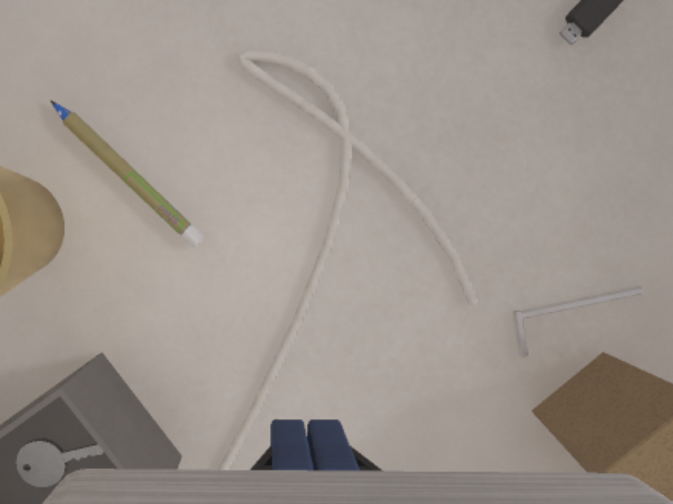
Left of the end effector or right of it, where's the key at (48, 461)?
The answer is left.
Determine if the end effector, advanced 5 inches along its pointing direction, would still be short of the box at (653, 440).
no
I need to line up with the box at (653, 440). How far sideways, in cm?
It's 14.5 centimetres to the right.
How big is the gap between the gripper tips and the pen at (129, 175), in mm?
Around 189 millimetres to the pen at (129, 175).
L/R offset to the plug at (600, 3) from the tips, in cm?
Roughly 14.1 centimetres to the right for the plug at (600, 3).
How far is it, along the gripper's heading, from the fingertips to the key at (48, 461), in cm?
Roughly 16.3 centimetres ahead of the tips.
